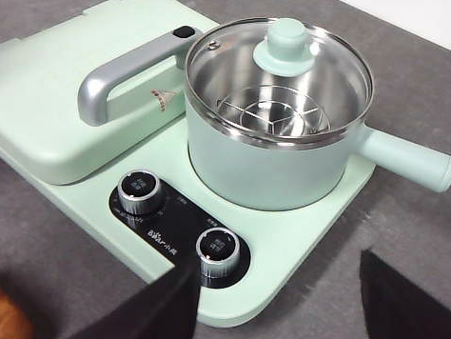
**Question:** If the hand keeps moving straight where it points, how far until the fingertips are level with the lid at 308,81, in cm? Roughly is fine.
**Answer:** 30 cm

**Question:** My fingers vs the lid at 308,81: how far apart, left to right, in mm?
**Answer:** Right: 27 mm

